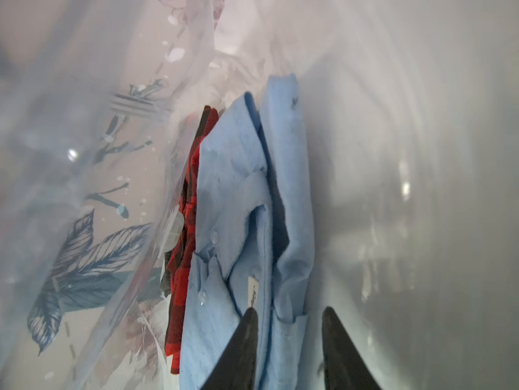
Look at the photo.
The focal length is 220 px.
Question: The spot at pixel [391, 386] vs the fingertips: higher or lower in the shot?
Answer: In the shot, the spot at pixel [391, 386] appears lower than the fingertips.

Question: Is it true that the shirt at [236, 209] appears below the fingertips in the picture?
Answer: No.

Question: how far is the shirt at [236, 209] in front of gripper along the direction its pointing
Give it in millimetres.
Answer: Roughly 67 millimetres.

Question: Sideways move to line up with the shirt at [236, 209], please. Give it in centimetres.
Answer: About 3.4 centimetres left.

